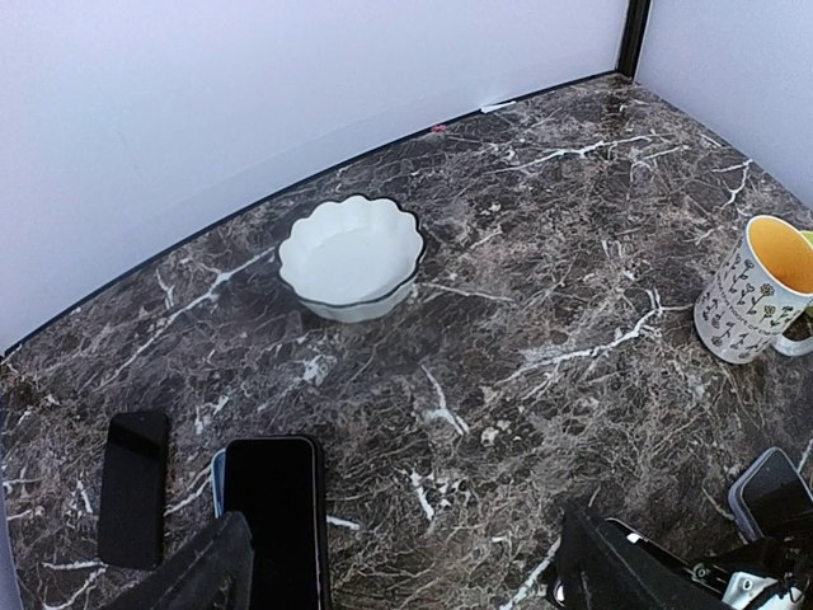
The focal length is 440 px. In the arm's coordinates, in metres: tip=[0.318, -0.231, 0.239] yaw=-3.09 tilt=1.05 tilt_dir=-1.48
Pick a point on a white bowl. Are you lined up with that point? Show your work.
White bowl: pixel (351, 257)
Where the gripper would land, going straight down: (428, 567)
Offset right in the picture ≈ -0.063 m
Offset up in the picture ≈ 0.285 m
Picture right, in the arm's axes = (cos(yaw), sin(yaw)) = (cos(-3.09), sin(-3.09)) = (-0.999, -0.052)
Picture up, in the arm's axes = (-sin(yaw), cos(yaw)) = (0.052, -0.999)
Move = offset right × picture right + offset up × picture up = -0.063 × (-0.999, -0.052) + 0.285 × (0.052, -0.999) = (0.078, -0.281) m
Target = tip + move = (0.318, -0.231) + (0.078, -0.281) = (0.396, -0.512) m
Length of the move = √(0.078² + (-0.281)²) = 0.292 m
Lined up (within 0.02 m)? 0.292 ≥ 0.02, so no
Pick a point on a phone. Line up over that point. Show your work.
Phone: pixel (134, 475)
Where the gripper would land, going straight down: (428, 567)
Offset right in the picture ≈ -0.257 m
Offset up in the picture ≈ 0.058 m
Picture right, in the arm's axes = (cos(yaw), sin(yaw)) = (cos(-3.09), sin(-3.09)) = (-0.999, -0.052)
Picture up, in the arm's axes = (-sin(yaw), cos(yaw)) = (0.052, -0.999)
Move = offset right × picture right + offset up × picture up = -0.257 × (-0.999, -0.052) + 0.058 × (0.052, -0.999) = (0.260, -0.045) m
Target = tip + move = (0.318, -0.231) + (0.260, -0.045) = (0.578, -0.276) m
Length of the move = √(0.260² + (-0.045)²) = 0.264 m
Lined up before moving (within 0.02 m)? 0.264 ≥ 0.02, so no
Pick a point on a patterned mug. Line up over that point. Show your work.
Patterned mug: pixel (760, 289)
Where the gripper would land, going straight down: (428, 567)
Offset right in the picture ≈ 0.274 m
Offset up in the picture ≈ 0.149 m
Picture right, in the arm's axes = (cos(yaw), sin(yaw)) = (cos(-3.09), sin(-3.09)) = (-0.999, -0.052)
Picture up, in the arm's axes = (-sin(yaw), cos(yaw)) = (0.052, -0.999)
Move = offset right × picture right + offset up × picture up = 0.274 × (-0.999, -0.052) + 0.149 × (0.052, -0.999) = (-0.266, -0.163) m
Target = tip + move = (0.318, -0.231) + (-0.266, -0.163) = (0.052, -0.394) m
Length of the move = √((-0.266)² + (-0.163)²) = 0.312 m
Lined up before moving (within 0.02 m)? 0.312 ≥ 0.02, so no
